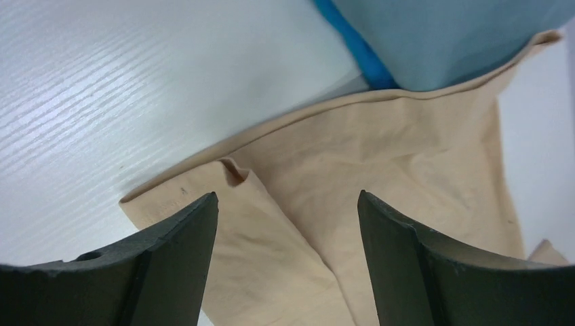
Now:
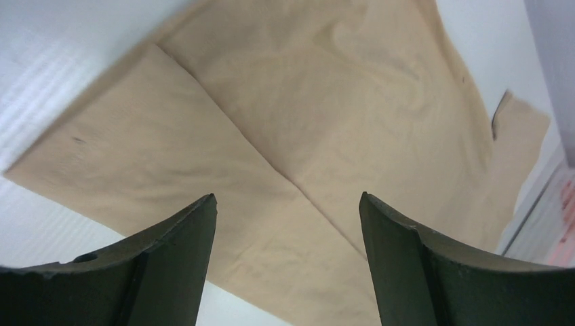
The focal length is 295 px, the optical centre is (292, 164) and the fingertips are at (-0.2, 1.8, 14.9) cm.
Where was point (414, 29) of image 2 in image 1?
[477, 168]
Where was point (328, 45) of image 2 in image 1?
[404, 165]
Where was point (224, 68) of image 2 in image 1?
[316, 162]
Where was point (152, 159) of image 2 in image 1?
[230, 221]
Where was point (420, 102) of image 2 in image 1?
[465, 230]
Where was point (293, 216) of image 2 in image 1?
[322, 304]
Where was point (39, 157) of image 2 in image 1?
[151, 198]
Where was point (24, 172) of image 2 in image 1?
[135, 207]
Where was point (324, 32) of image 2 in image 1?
[405, 157]
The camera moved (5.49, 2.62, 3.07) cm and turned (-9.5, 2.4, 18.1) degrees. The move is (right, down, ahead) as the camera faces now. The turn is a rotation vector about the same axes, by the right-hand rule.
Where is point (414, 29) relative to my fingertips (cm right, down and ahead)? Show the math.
Same point in image 1: (477, 168)
Lens distortion: small
Without the rotation = (477, 168) rotated by (9.5, -2.4, -18.1) degrees = (450, 64)
Parallax in x = 450 - 414 = 36 px
Pixels from centre = 450 - 292 = 158 px
Depth = (focal length * move right - pixels from centre * move ahead) / parallax = (295 * 5.49 - 158 * 3.07) / 36 = (1619.55 - 485.06) / 36 = 1134.49 / 36 = 31.5 cm
Right of the camera: about 13.2 cm
Down from the camera: about -14.6 cm
Offset = (right, down, depth) - fingertips = (13.2, -14.6, 31.5) - (-0.2, 1.8, 14.9) = (13.4, -16.4, 16.6) cm
Would the fingertips close on that exact spot? no
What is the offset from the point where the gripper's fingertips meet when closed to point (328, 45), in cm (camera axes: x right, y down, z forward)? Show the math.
Same point in image 1: (404, 165)
Lens distortion: small
Without the rotation = (404, 165) rotated by (9.5, -2.4, -18.1) degrees = (380, 83)
Parallax in x = 380 - 328 = 52 px
Pixels from centre = 380 - 292 = 88 px
Depth = (focal length * move right - pixels from centre * move ahead) / parallax = (295 * 5.49 - 88 * 3.07) / 52 = (1619.55 - 270.16) / 52 = 1349.39 / 52 = 25.9 cm
Right of the camera = (x - centre x) * depth / focal length = (328 - 292) * 25.9 / 295 = 3.2 cm
Down from the camera = (y - centre y) * depth / focal length = (45 - 164) * 25.9 / 295 = -10.4 cm
Offset = (right, down, depth) - fingertips = (3.2, -10.4, 25.9) - (-0.2, 1.8, 14.9) = (3.4, -12.2, 11.0) cm
Would the fingertips close on that exact spot? no
